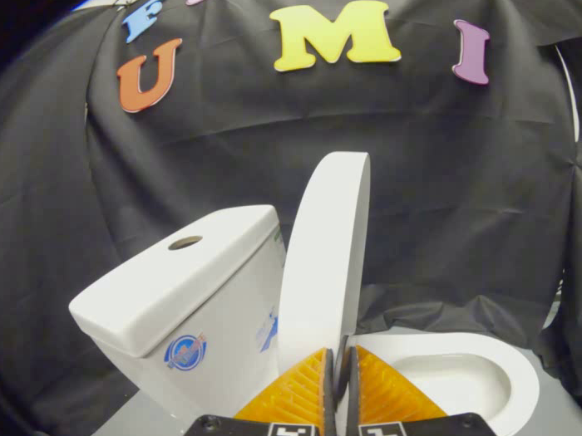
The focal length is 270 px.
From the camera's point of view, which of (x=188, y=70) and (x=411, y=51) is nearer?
(x=411, y=51)

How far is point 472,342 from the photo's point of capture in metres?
0.384

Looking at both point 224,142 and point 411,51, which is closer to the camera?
point 411,51

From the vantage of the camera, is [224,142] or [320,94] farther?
[224,142]

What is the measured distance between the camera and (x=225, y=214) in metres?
0.508

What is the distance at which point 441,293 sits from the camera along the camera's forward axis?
97.9 cm

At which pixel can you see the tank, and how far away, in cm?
(182,287), 23.3 cm

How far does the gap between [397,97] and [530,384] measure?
96.2 cm

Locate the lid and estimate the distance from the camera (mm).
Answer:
[326,262], 140 mm

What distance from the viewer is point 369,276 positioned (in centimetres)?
105.3

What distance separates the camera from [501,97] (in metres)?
0.626

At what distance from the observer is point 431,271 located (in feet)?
3.161

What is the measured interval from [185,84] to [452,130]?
996mm

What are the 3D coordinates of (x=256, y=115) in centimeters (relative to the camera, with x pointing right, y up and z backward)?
(-13.4, 41.1, -86.7)

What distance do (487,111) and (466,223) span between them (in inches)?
20.00

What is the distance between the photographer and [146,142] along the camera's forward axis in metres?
0.967

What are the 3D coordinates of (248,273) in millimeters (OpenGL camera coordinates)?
(-61, -87, -363)

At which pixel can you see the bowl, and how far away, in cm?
[470,379], 36.7 cm

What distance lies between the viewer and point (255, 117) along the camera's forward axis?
0.871 meters

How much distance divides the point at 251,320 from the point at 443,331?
1.035m
